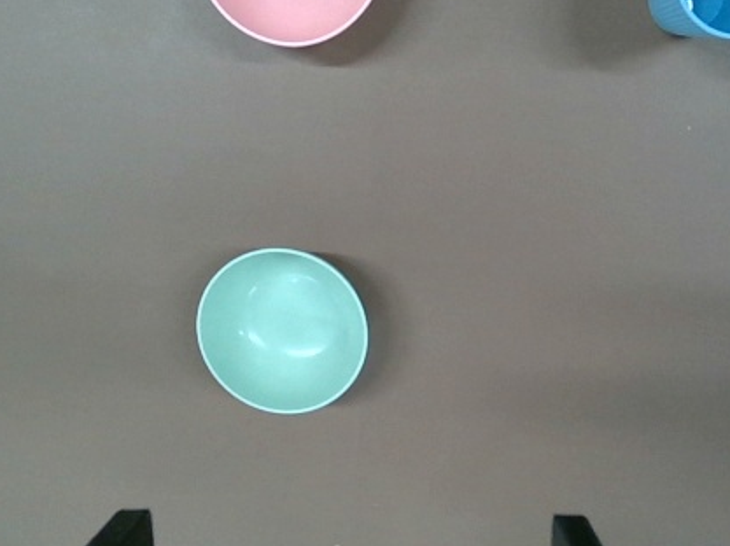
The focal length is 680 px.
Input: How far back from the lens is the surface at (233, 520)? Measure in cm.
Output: 63.7 cm from the camera.
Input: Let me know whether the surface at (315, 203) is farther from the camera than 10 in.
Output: yes
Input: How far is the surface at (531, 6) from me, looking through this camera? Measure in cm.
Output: Maybe 50.3 cm.
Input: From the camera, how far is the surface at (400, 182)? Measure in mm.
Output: It's about 546 mm away.
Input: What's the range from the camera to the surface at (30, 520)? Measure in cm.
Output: 66.3 cm from the camera.
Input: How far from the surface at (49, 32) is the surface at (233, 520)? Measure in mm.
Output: Close to 450 mm.
